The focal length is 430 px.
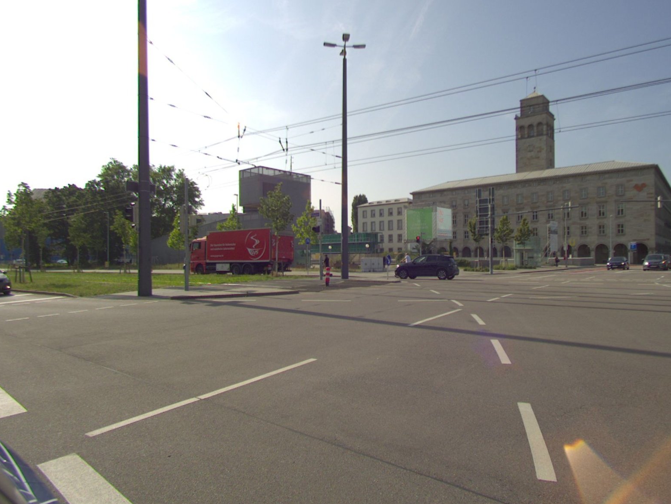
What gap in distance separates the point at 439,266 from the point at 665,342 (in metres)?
19.5

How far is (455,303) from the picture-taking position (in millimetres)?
12244

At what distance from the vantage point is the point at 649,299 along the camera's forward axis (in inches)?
493

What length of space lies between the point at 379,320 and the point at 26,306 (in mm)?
12755

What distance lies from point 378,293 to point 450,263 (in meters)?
11.0

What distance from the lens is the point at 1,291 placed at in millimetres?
19638

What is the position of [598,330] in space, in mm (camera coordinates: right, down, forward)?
(4766, 1387, 7587)

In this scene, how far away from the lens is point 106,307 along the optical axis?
1352 centimetres

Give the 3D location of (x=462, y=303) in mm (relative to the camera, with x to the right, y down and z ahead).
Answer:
(3623, 1426, 12054)

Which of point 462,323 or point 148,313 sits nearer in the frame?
point 462,323

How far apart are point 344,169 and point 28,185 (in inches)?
750

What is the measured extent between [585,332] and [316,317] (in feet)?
18.0

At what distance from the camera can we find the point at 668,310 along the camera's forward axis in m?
9.96

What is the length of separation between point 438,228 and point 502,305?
48252 millimetres

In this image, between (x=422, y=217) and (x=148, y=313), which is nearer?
(x=148, y=313)

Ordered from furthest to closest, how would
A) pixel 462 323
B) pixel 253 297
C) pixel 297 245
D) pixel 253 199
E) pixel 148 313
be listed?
pixel 253 199
pixel 297 245
pixel 253 297
pixel 148 313
pixel 462 323

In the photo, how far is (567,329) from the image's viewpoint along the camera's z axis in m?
7.83

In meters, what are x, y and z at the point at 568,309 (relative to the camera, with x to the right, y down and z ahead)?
(5.87, 1.39, 10.55)

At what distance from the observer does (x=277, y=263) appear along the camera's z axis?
29.1m

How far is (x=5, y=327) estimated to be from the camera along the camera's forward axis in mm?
10394

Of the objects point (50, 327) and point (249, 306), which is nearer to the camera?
point (50, 327)

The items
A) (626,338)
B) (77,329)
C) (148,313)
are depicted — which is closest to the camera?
(626,338)

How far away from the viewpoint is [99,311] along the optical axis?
12362mm
